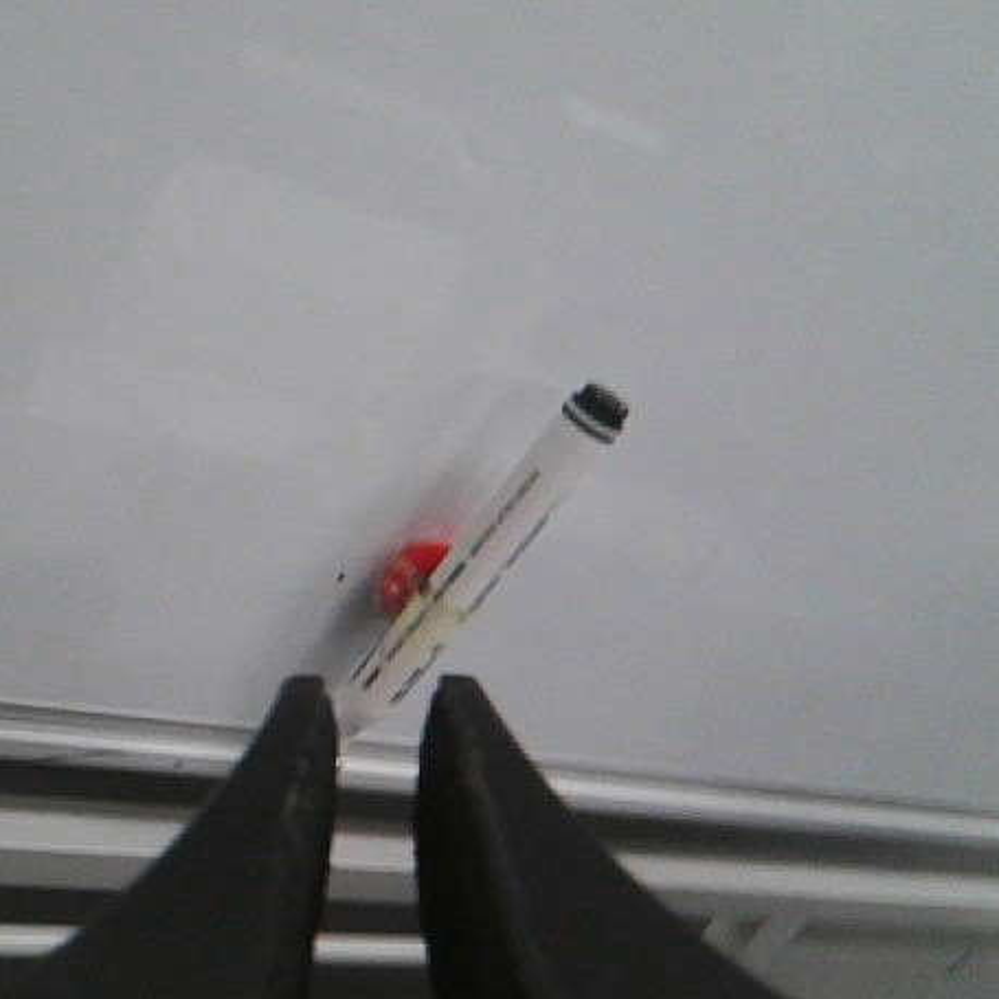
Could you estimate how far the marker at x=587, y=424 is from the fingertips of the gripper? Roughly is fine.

The fingertips are 6 inches from the marker at x=587, y=424.

